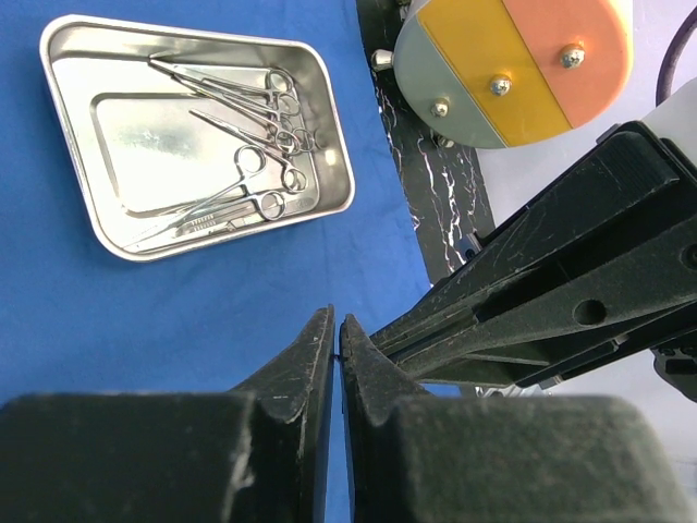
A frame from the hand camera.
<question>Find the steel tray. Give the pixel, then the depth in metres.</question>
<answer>[142, 143], 0.326m</answer>
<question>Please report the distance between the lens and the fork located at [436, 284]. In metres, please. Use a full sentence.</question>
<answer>This photo doesn't show any fork.</answer>
